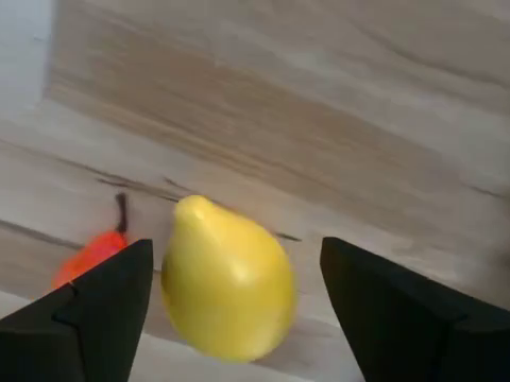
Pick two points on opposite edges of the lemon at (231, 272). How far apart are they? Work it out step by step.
Real size ≈ 4.7 cm
Opposite edges: (214, 356), (244, 217)
Size in the image = √((244 - 214)² + (356 - 217)²) = 142 px
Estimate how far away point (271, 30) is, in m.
0.092
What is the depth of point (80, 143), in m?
0.114
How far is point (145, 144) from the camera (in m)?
0.113
